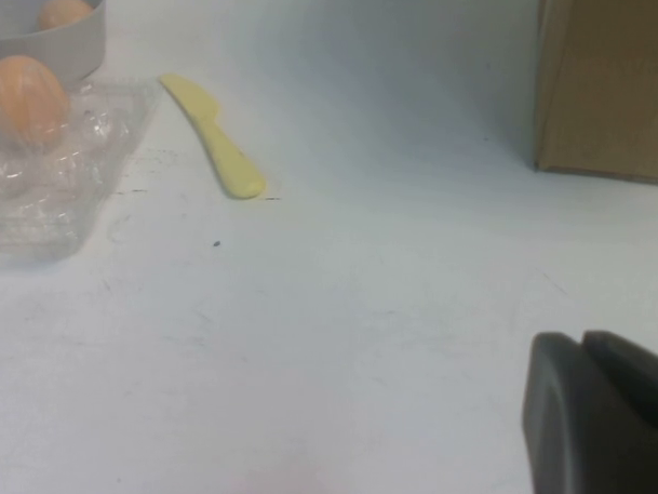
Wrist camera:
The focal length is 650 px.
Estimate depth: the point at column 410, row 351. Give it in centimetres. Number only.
28.1

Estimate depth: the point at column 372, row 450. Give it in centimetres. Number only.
24.6

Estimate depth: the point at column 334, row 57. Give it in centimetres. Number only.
50.6

